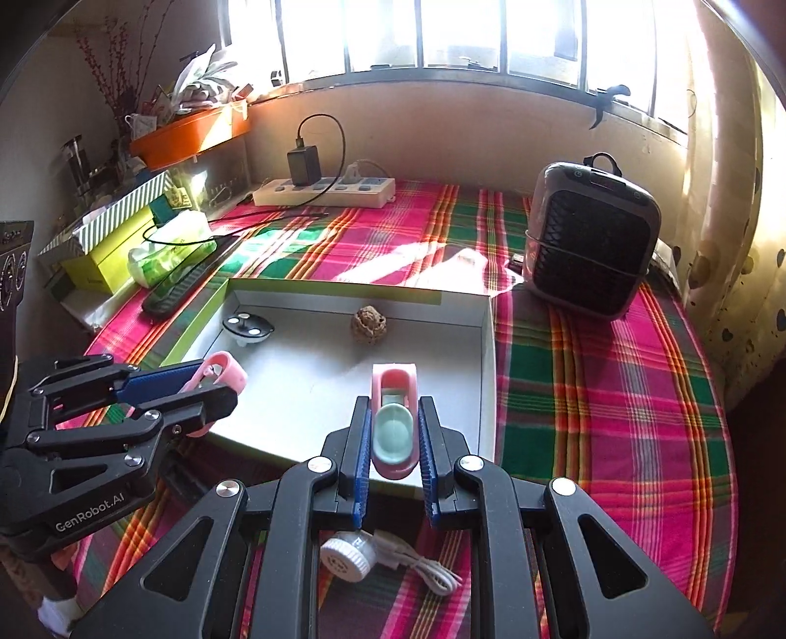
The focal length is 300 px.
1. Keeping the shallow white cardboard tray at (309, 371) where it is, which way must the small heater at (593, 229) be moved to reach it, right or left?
left
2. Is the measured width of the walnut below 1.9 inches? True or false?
true
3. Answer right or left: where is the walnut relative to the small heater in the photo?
left
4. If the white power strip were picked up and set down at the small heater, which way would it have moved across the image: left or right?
right
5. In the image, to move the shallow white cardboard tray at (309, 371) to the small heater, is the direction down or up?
up
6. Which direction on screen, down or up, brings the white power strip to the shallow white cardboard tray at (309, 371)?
down
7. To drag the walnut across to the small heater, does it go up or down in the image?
up
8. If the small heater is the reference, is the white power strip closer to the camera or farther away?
farther
